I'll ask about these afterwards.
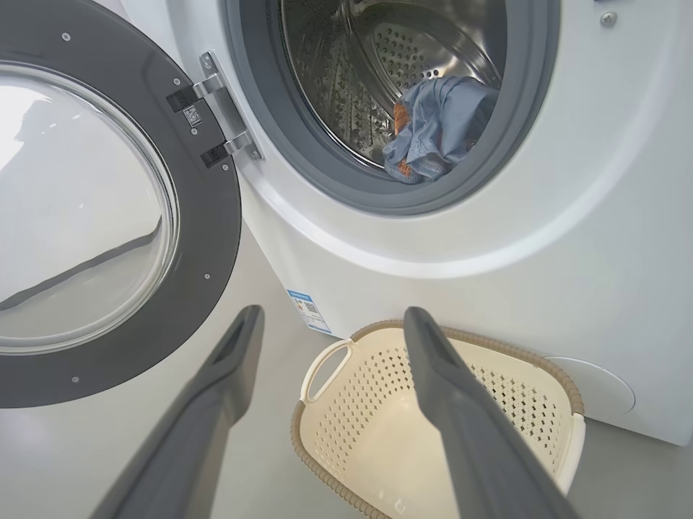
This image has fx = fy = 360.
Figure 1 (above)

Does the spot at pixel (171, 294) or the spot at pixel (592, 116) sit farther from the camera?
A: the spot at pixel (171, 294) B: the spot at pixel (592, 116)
A

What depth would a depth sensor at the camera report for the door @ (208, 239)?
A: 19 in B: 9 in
A

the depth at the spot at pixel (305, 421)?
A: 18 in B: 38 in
A

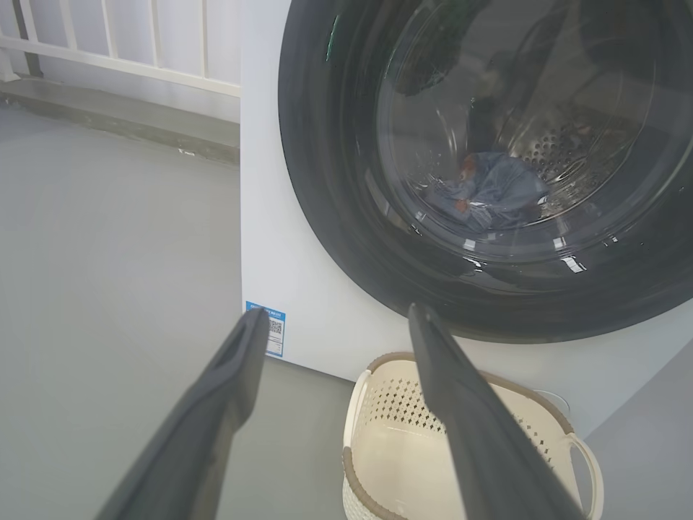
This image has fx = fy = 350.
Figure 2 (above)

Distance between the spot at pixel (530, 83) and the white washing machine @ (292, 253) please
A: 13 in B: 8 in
A

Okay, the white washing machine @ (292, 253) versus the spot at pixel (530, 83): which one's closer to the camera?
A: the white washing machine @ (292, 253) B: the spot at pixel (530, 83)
B

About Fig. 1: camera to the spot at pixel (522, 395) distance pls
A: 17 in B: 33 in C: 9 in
A

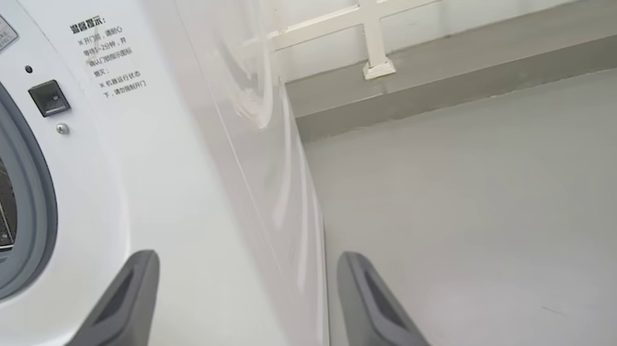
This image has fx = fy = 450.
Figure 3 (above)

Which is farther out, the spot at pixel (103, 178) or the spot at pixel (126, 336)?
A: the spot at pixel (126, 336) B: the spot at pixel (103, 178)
B

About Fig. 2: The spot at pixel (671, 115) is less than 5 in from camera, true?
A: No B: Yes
A

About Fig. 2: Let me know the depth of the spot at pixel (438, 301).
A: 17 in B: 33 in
A

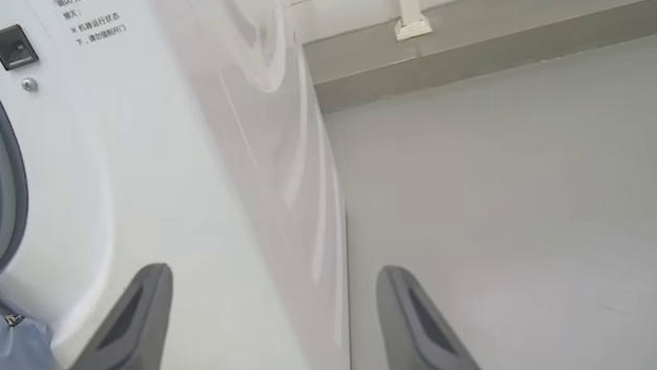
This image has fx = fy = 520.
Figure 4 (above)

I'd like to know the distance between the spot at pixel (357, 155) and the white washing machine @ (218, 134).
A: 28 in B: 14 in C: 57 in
A

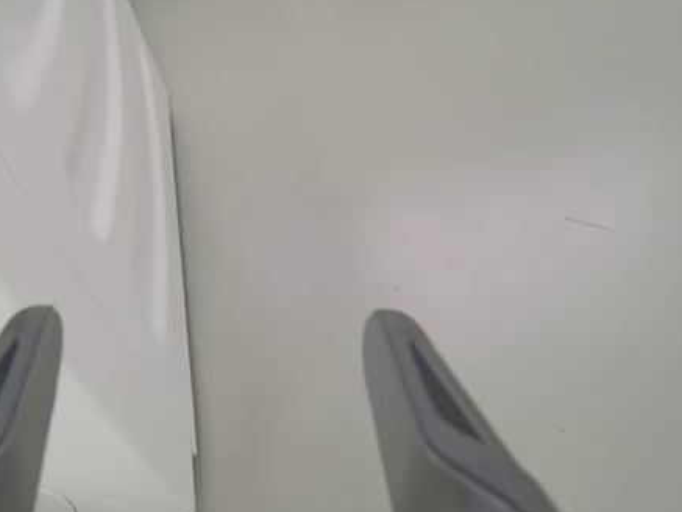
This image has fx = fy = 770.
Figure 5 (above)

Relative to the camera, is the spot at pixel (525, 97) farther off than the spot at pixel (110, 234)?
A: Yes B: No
A

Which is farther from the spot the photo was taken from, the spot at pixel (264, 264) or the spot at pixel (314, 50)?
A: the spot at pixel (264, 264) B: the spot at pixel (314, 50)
B

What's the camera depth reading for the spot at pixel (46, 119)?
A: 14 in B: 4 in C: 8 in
A

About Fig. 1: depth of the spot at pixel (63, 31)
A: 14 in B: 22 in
A

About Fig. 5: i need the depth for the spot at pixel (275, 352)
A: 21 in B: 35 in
A

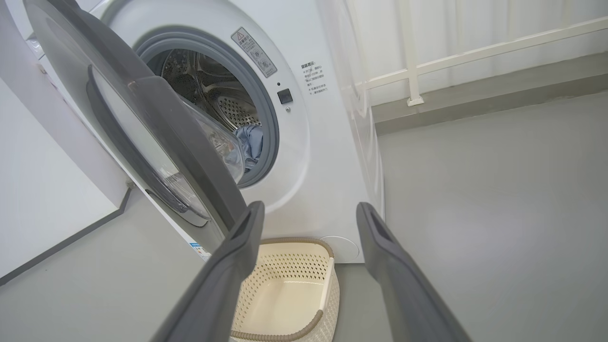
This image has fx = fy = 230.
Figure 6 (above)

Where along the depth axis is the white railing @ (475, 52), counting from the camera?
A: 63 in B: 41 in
B

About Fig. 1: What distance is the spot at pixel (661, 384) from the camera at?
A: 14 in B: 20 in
A

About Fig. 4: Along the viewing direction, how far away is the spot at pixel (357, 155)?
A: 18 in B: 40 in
B

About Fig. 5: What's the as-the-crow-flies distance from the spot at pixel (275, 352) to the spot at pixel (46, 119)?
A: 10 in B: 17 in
A

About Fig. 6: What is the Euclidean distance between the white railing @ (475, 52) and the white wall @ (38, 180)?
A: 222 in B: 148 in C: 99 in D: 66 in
C

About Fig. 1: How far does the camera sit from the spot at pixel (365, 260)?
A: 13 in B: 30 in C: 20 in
C

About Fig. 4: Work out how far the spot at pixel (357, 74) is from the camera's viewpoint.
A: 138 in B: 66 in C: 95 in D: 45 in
D

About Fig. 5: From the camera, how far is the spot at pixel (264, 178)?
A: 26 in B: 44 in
A

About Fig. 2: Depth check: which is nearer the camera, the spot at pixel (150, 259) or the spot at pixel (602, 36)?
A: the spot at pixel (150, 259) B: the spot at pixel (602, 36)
B

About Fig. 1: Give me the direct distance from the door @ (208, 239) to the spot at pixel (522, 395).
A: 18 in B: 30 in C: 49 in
A

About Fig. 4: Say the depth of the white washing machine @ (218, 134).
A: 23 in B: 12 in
B

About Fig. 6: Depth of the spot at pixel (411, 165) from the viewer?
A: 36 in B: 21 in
A

